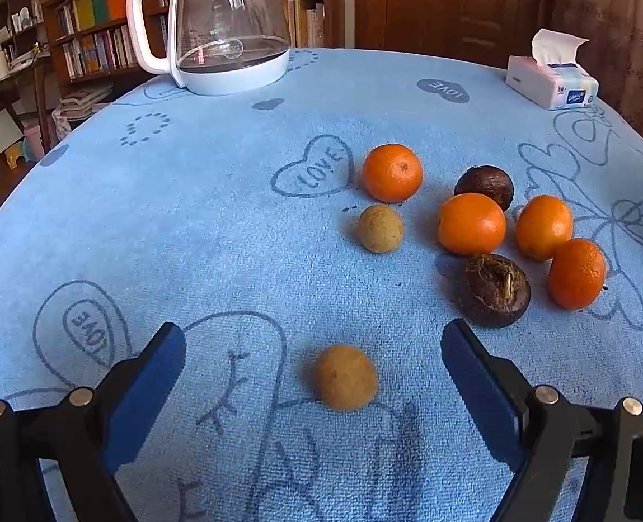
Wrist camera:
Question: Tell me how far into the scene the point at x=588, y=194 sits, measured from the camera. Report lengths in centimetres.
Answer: 22.9 centimetres.

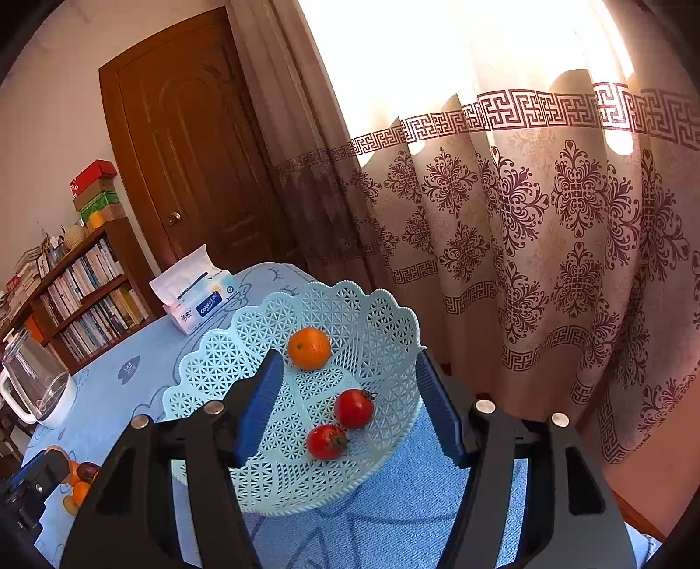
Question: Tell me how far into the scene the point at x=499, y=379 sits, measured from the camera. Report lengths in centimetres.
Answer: 46.4 centimetres.

